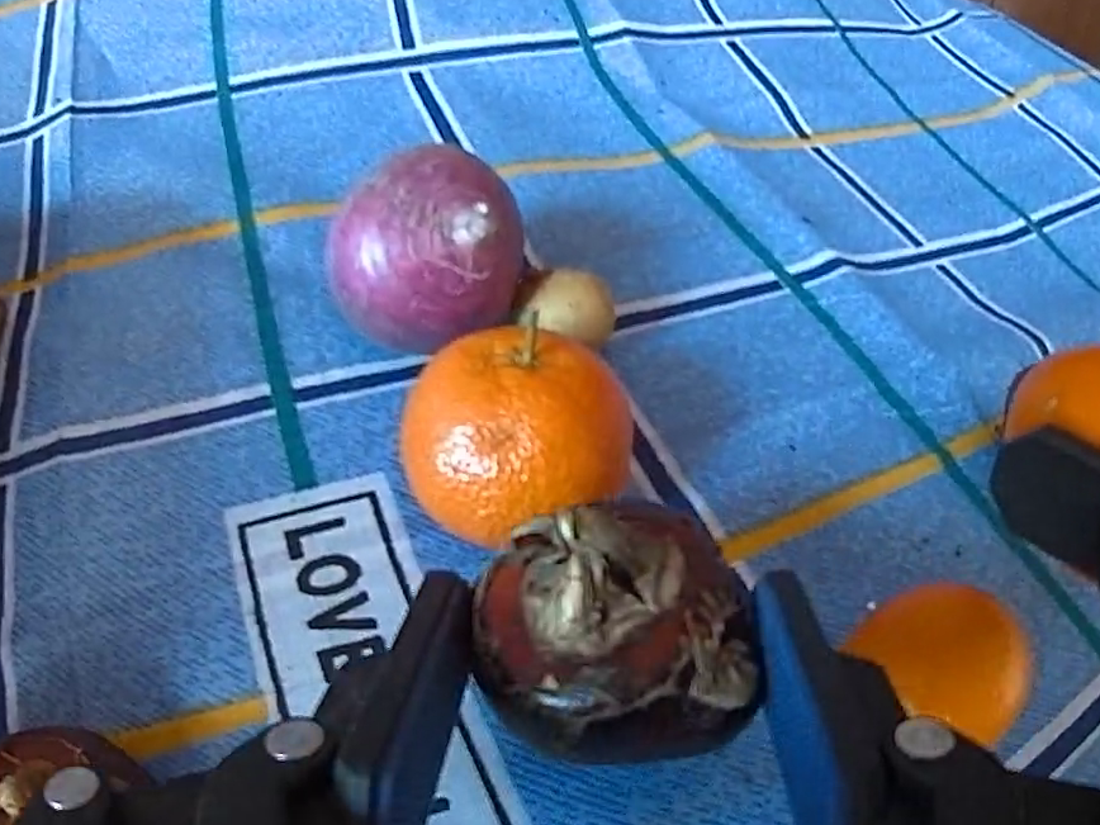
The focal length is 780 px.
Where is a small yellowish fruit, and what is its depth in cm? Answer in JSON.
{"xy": [570, 304], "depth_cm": 18.9}
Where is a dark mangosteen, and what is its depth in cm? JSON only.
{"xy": [613, 644], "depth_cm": 9.9}
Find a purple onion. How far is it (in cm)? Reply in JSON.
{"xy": [422, 246], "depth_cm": 16.4}
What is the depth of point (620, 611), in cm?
10.1
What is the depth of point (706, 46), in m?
0.336
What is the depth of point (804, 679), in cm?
8.8
